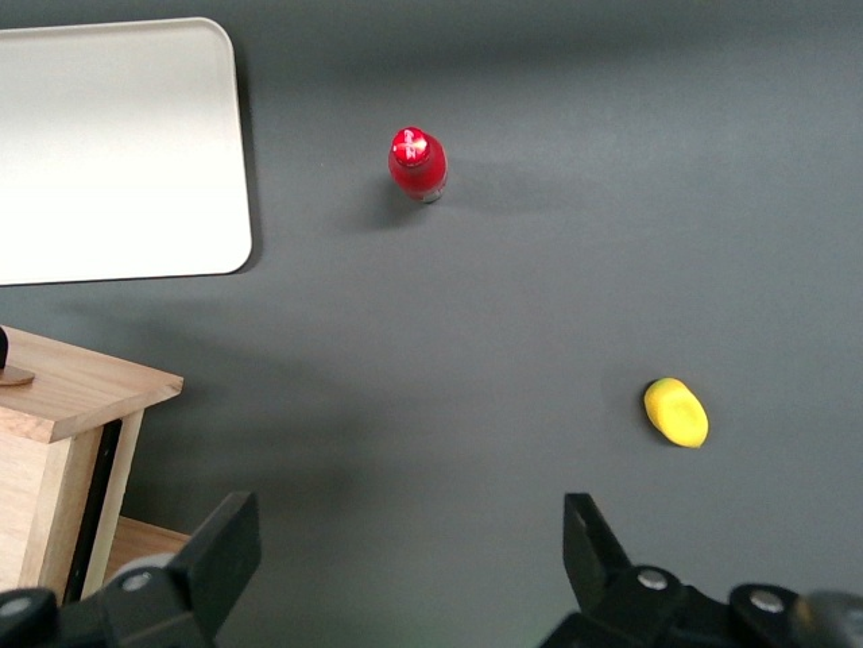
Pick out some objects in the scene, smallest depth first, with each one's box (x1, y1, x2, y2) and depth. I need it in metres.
1. wooden box: [0, 327, 182, 601]; 0.324 m
2. red bottle: [388, 127, 448, 202]; 0.418 m
3. yellow lemon: [643, 378, 708, 448]; 0.560 m
4. white tray: [0, 18, 252, 285]; 0.574 m

